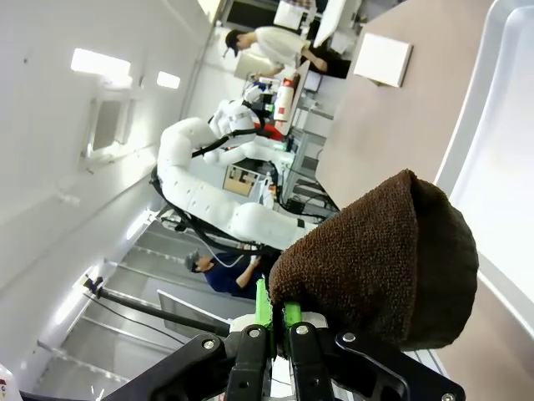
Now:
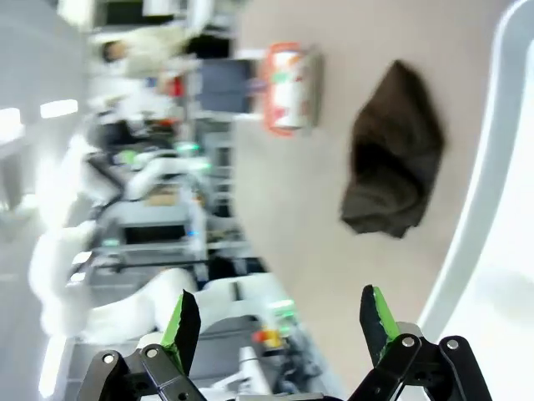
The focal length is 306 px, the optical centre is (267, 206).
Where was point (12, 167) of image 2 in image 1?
[111, 112]
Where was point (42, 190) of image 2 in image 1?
[131, 144]
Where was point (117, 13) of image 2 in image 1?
[239, 14]
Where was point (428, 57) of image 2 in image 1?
[467, 39]
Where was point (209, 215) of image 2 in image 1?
[281, 208]
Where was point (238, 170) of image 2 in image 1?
[332, 141]
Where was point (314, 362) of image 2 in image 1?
hidden
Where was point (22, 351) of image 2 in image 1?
[58, 271]
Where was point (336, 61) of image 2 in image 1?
[422, 49]
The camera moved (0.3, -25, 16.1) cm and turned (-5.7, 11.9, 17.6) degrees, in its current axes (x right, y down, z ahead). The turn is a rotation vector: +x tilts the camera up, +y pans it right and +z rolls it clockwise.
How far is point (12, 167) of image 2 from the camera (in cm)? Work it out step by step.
In image 1: (111, 112)
Lens distortion: too large to triangulate
Depth by eye ~ 212.4 cm
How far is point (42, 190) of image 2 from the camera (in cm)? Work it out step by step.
In image 1: (131, 144)
Lens distortion: too large to triangulate
Depth by eye ~ 281.5 cm
